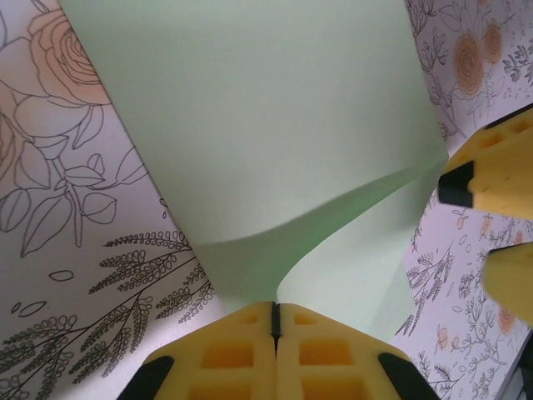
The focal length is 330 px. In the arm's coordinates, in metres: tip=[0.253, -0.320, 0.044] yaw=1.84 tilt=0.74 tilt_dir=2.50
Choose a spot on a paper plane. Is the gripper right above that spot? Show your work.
Paper plane: pixel (266, 125)
Going straight down, the gripper lands at: (228, 294)
Offset right in the image ≈ 0.015 m
Offset up in the image ≈ 0.062 m
Image right, in the arm's axes = (cos(yaw), sin(yaw)) = (cos(1.84), sin(1.84)) = (-0.266, 0.964)
Image up, in the arm's axes = (-sin(yaw), cos(yaw)) = (-0.964, -0.266)
Move = offset right × image right + offset up × image up = 0.015 × (-0.266, 0.964) + 0.062 × (-0.964, -0.266) = (-0.064, -0.002) m
New position = tip + move = (0.253, -0.320) + (-0.064, -0.002) = (0.189, -0.322) m
Distance to move = √((-0.064)² + (-0.002)²) = 0.064 m
Lined up (within 0.02 m)? 0.064 ≥ 0.02, so no
